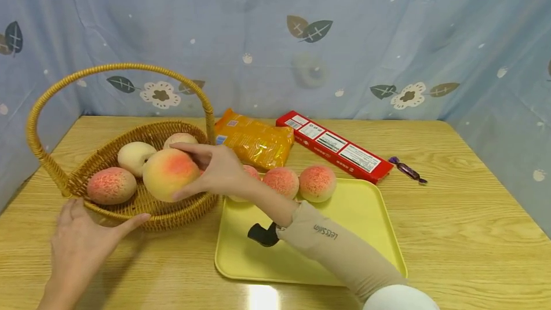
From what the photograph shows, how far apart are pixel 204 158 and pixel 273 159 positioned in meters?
0.204

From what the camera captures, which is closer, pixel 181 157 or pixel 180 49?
pixel 181 157

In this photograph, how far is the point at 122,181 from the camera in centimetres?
45.1

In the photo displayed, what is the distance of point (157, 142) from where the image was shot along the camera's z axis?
0.579m

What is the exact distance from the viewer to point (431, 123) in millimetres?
775

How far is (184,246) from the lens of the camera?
45.7 cm

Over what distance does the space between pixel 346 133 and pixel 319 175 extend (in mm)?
245

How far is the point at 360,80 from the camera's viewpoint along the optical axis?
62.9cm

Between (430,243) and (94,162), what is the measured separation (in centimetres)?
62.4

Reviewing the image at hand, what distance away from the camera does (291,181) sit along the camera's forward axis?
0.491m

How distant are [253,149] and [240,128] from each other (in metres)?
0.072

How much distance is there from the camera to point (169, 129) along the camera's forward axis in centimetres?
56.3

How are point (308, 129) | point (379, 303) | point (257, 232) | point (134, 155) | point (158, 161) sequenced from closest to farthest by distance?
point (379, 303)
point (158, 161)
point (257, 232)
point (134, 155)
point (308, 129)

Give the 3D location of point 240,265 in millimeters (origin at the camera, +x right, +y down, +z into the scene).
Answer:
(-56, 193, 437)

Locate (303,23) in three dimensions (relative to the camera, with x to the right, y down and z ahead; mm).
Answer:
(52, -279, 503)

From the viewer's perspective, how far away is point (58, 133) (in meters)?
0.578

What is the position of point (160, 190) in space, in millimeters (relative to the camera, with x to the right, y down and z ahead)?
(-152, 51, 349)

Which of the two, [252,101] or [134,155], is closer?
[134,155]

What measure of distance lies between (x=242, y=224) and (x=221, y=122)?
287 mm

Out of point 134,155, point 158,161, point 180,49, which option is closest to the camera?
point 158,161

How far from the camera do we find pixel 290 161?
1.974 ft

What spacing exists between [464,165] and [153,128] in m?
0.698

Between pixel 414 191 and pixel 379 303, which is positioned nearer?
pixel 379 303
